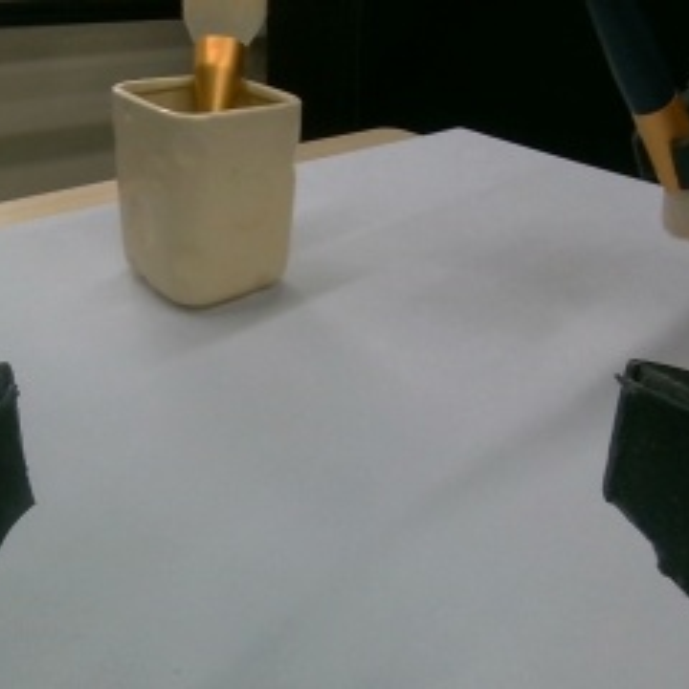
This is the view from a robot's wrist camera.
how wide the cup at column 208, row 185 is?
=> Around 9.7 cm.
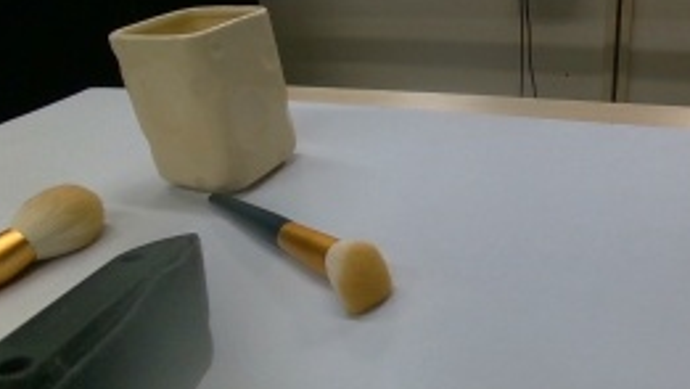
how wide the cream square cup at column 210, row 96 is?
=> Around 9.8 cm.
